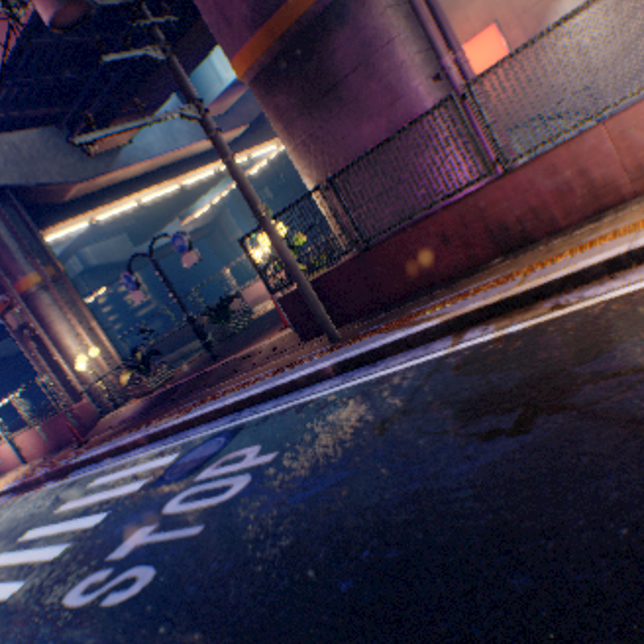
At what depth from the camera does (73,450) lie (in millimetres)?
17371

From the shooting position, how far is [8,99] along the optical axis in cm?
1896

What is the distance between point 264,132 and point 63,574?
26.4 meters

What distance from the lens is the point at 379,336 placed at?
8.78 metres

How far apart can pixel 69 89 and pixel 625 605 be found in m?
21.5

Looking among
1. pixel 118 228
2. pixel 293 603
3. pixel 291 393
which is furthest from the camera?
pixel 118 228

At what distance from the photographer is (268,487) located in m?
6.11

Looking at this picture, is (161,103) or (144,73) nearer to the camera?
(144,73)

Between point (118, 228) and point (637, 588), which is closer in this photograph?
point (637, 588)

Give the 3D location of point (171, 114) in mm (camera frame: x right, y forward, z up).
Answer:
(-2189, 9328, 2957)

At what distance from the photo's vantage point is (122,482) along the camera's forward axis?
10428mm

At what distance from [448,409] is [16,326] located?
18.7m

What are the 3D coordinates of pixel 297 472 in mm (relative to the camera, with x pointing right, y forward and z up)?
(-247, 6072, -1494)

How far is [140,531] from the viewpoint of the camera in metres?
7.13

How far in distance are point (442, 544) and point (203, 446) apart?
6.52 meters

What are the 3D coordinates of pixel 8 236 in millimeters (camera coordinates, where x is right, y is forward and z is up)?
(-9634, 19262, 2558)

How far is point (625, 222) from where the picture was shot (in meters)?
7.21

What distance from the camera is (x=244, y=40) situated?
11.6 metres

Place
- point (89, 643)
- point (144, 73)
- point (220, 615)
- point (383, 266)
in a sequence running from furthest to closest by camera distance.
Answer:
point (144, 73)
point (383, 266)
point (89, 643)
point (220, 615)

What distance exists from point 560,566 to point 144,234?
4718 centimetres

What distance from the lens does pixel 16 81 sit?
58.0 feet

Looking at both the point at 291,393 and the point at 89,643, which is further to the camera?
the point at 291,393

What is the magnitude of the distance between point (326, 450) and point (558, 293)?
295cm
